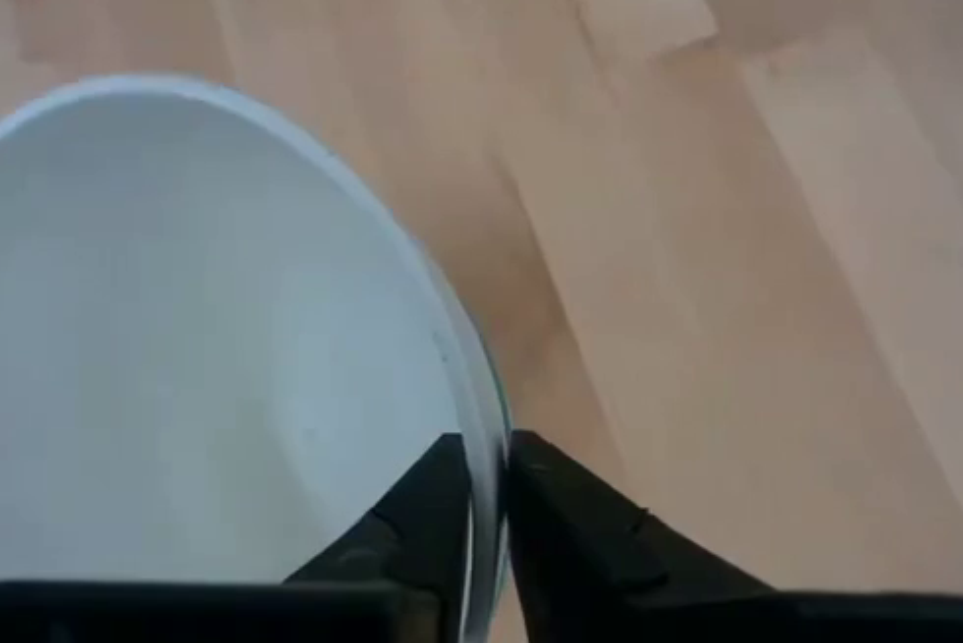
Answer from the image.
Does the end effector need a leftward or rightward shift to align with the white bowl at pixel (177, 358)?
left
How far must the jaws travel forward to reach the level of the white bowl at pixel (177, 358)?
0.049 metres
